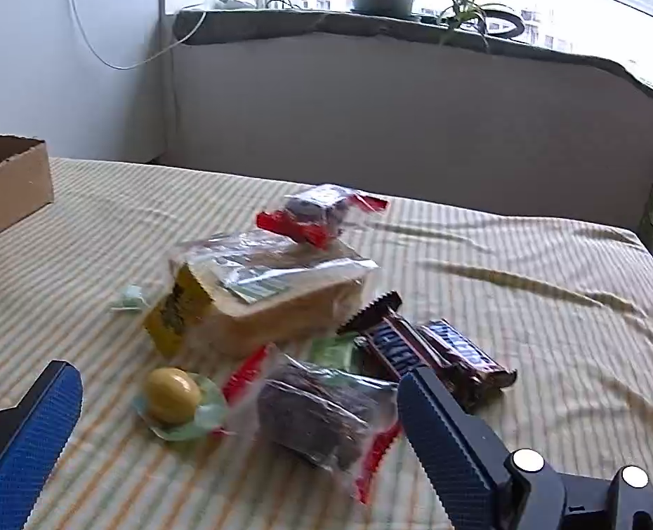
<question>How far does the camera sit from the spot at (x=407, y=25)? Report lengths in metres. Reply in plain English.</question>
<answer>Approximately 0.704 m.</answer>
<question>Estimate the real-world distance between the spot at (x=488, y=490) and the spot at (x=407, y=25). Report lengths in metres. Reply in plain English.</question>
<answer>About 0.803 m apart.</answer>
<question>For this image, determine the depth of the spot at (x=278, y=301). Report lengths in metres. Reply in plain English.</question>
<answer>The spot at (x=278, y=301) sits about 0.232 m away.</answer>
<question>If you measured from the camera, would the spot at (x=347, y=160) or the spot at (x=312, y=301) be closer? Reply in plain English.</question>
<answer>The spot at (x=312, y=301) is in front.</answer>
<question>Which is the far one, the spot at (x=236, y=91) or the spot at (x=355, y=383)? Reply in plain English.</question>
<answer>The spot at (x=236, y=91), by depth.</answer>
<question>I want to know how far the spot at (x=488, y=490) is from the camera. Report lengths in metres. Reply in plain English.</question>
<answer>Looks like 0.071 m.</answer>
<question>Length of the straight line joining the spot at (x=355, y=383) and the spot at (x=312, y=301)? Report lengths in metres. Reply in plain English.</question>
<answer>I get 0.072 m.</answer>
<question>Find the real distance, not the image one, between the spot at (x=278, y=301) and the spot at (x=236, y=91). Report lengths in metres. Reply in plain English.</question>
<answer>Best guess: 0.711 m.</answer>
